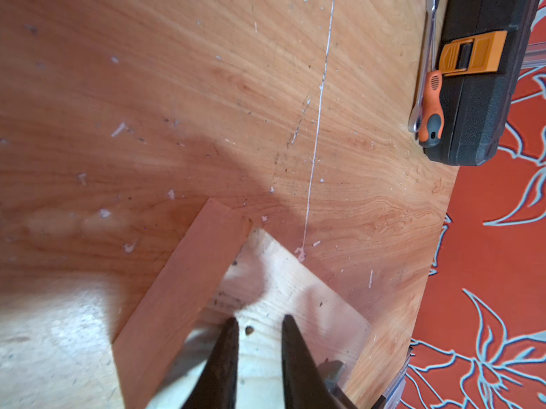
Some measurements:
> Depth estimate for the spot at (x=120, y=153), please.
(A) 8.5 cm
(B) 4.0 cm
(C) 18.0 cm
A
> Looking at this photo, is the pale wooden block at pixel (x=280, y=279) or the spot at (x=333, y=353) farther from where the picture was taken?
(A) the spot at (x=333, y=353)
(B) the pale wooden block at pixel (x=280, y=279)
A
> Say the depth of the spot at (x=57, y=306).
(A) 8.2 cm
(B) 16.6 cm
A
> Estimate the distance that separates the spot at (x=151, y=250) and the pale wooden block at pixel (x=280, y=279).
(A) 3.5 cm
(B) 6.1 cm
B
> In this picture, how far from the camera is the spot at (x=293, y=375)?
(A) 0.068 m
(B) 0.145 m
A
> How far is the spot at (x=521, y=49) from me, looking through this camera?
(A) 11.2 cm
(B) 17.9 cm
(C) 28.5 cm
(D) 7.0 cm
C
